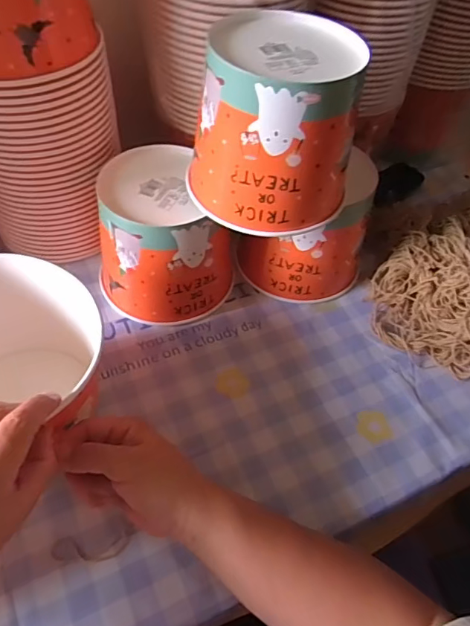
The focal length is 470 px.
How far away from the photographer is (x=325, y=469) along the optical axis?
44.9 cm

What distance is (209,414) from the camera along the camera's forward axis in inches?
18.46

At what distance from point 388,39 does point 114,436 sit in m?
0.494

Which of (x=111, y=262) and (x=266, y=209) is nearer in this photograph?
(x=266, y=209)

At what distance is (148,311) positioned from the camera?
526 mm

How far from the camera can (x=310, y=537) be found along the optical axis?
359 mm

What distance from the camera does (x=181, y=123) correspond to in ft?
1.747

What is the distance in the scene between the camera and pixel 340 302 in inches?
22.86

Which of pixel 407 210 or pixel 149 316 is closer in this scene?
pixel 149 316

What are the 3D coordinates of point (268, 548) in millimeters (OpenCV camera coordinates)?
(24, 171, 340)

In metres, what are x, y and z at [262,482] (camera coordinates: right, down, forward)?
(0.025, 0.158, 0.436)

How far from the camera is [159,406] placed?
0.472m

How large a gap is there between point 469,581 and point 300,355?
443 mm

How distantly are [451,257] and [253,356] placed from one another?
265 mm

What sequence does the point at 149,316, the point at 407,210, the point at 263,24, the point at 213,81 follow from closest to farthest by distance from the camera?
the point at 213,81 < the point at 263,24 < the point at 149,316 < the point at 407,210

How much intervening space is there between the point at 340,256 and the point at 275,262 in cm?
7.4

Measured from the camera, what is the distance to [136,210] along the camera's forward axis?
45.5cm

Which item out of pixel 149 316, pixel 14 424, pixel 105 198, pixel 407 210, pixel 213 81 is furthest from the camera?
pixel 407 210

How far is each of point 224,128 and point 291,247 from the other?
0.555 ft

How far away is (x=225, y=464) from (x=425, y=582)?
0.353 metres

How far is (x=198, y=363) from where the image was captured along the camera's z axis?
508 millimetres

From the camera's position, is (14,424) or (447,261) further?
(447,261)

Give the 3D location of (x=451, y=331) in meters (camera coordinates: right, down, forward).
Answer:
(0.243, 0.020, 0.526)
